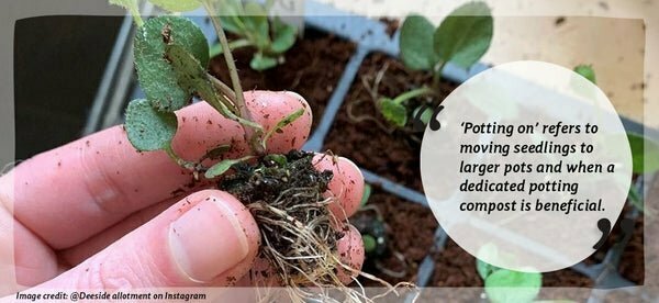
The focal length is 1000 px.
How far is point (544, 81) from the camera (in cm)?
24.8
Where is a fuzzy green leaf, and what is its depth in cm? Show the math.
Pixel: (157, 62)
Edges: (158, 109), (172, 17)
Size in pixels = sqrt((172 - 158)^2 + (109 - 17)^2) = 93 px
Real size: about 1.7 cm
Depth = focal length * real size / size in pixels = 1000 * 1.7 / 93 = 18.3 cm
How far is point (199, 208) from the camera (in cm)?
17.8
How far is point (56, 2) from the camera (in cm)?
22.7
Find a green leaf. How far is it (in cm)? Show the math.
Pixel: (199, 82)
Edges: (165, 47), (259, 128)
Size in pixels = sqrt((259 - 165)^2 + (128 - 47)^2) = 124 px
Real size: about 2.2 cm
Depth = focal length * real size / size in pixels = 1000 * 2.2 / 124 = 17.7 cm
